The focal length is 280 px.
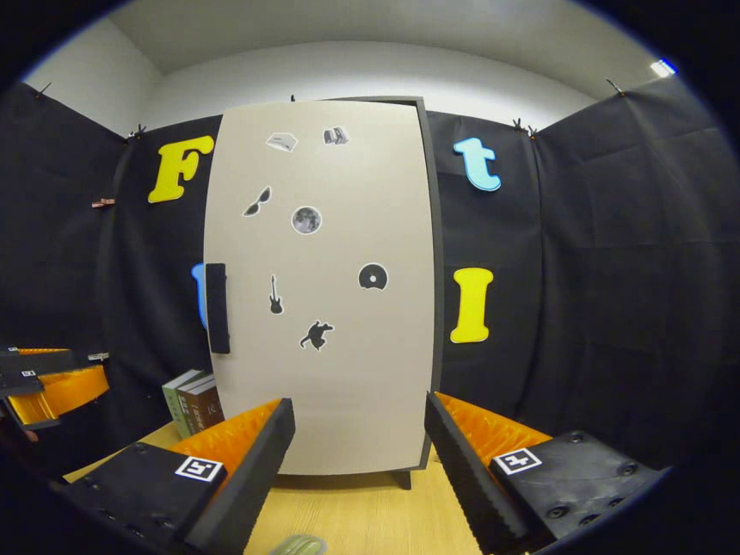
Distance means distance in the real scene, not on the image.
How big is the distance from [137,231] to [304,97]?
0.991m

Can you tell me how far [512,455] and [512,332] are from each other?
987 millimetres

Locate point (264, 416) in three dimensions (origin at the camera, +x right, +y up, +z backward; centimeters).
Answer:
(-5.3, -8.2, -11.8)

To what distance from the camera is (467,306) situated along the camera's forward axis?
91.3 cm

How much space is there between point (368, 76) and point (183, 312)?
145.1 centimetres

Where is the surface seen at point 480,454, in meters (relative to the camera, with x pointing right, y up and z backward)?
(0.043, -0.076, -0.078)

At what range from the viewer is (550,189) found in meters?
0.791

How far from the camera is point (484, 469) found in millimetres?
66

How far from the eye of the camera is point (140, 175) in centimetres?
76.5

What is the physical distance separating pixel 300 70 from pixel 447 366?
169.5 centimetres

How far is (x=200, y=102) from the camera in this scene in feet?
2.918

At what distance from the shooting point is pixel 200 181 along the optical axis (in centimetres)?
80.5

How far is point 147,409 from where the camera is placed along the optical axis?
73.2 centimetres

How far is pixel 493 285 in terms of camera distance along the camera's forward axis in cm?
91.9

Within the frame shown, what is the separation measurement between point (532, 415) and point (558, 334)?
36.9cm

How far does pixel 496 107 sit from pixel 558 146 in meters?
0.475

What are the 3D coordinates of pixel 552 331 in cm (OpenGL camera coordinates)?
(62.6, -20.8, -77.9)

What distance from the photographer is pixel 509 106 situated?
0.971m
